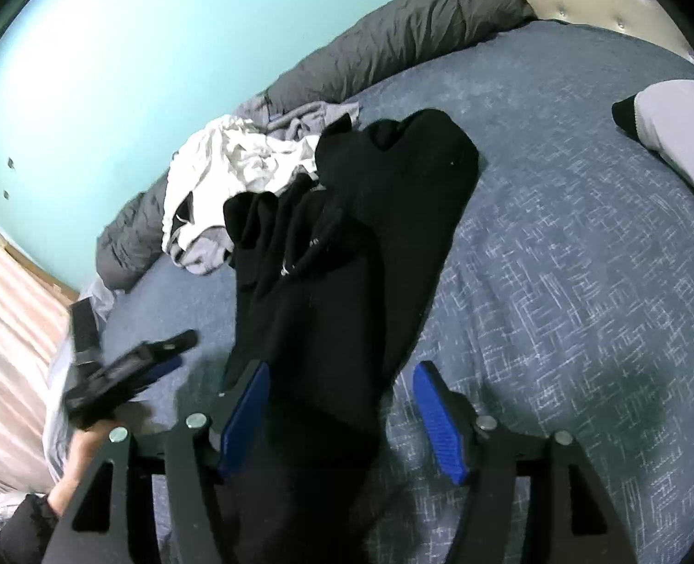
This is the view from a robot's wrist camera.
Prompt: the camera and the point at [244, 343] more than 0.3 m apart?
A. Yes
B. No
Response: B

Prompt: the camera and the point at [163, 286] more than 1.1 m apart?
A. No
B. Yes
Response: A

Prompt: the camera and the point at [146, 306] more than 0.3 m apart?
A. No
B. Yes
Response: B

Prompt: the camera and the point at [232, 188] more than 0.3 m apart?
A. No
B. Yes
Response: B

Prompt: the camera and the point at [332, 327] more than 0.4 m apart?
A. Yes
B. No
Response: B

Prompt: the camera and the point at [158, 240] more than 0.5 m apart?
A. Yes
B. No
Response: A

